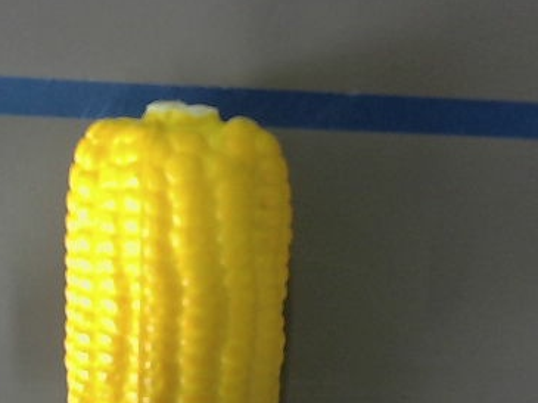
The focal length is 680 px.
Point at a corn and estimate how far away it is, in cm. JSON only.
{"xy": [179, 213], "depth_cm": 13.6}
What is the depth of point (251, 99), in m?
0.18
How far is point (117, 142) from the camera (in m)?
0.14
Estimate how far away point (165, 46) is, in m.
0.18
